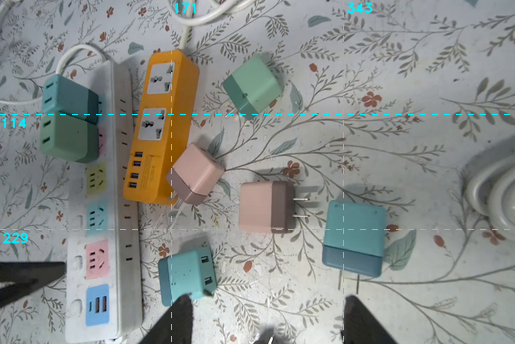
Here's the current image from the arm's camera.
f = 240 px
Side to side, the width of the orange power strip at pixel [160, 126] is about 5.6cm.
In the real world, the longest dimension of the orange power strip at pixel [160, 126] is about 15.7cm.
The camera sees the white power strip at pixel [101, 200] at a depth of 26.8cm.
